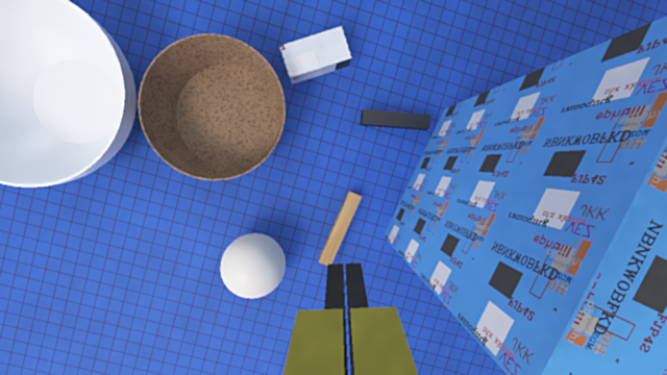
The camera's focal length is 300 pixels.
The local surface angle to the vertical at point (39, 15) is 32 degrees.
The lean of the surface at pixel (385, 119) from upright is 89 degrees.
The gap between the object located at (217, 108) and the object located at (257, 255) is 6.3 centimetres.
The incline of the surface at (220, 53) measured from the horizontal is 78 degrees.
